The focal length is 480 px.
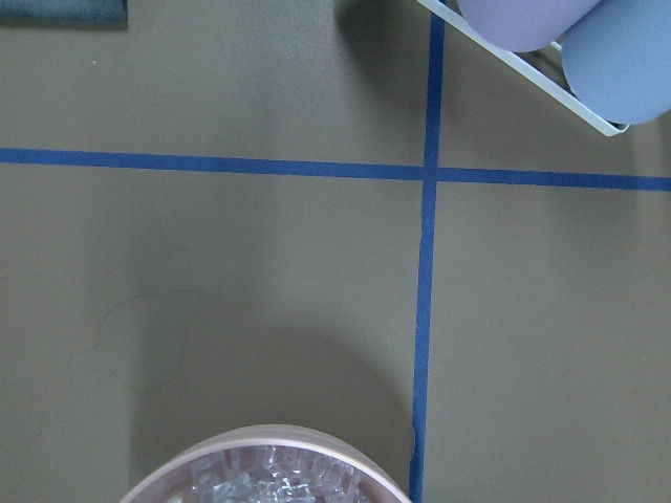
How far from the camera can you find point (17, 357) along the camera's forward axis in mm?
335

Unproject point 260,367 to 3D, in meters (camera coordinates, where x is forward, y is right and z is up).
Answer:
(0.341, -0.054, -0.083)

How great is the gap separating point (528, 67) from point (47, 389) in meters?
0.400

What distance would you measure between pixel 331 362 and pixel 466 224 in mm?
136

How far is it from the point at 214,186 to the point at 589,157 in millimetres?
266

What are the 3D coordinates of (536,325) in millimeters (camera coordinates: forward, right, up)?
(347, 143, -54)

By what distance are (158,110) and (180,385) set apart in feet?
0.628

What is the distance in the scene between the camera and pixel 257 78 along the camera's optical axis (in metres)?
0.335

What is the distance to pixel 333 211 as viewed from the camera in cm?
34.0

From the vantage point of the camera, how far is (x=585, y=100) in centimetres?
28.1

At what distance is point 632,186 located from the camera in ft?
1.137

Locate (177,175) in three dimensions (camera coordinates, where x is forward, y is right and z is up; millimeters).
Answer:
(336, -110, 52)

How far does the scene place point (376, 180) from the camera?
1.116 feet

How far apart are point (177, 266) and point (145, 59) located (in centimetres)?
14.4

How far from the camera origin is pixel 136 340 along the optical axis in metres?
0.338

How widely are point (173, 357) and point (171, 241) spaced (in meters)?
0.081

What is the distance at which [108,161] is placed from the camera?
13.12 inches

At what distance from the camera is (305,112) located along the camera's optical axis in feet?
1.106
